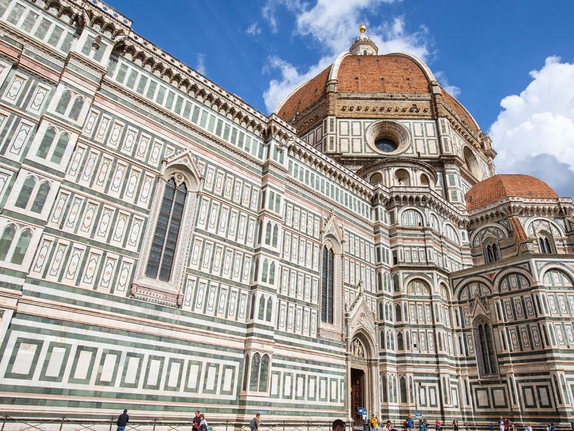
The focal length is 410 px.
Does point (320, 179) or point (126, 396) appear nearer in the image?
point (126, 396)

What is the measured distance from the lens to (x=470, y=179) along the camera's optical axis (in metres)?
36.8

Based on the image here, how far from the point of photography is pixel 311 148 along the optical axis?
25334mm

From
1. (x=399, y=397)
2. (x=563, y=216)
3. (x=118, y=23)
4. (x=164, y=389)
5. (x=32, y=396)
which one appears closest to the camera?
(x=32, y=396)

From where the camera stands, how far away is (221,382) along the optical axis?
16647 mm

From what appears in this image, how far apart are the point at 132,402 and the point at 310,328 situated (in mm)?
9398

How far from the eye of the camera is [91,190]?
15666 millimetres

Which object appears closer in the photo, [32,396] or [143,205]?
[32,396]

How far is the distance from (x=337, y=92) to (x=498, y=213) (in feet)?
58.7

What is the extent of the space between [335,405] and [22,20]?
21.4 meters

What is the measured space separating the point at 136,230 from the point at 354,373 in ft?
48.8

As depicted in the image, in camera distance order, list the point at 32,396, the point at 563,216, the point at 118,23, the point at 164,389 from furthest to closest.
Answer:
the point at 563,216 > the point at 118,23 > the point at 164,389 > the point at 32,396

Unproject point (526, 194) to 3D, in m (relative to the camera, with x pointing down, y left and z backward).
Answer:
(-1.62, -18.61, -31.04)

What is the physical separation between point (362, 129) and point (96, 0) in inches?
909

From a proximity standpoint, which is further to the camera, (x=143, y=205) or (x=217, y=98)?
(x=217, y=98)

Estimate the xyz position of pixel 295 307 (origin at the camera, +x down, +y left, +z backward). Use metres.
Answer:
(4.63, -0.45, -20.63)

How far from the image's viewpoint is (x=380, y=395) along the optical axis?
23.3 m

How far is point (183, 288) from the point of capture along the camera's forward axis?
1680 cm

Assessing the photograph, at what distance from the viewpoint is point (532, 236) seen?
29386 mm

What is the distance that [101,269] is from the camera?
15022 mm

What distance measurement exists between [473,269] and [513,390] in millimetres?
7676

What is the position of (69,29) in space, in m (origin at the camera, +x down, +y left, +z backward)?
(-7.48, 8.73, -17.25)

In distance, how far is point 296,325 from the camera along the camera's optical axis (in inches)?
802
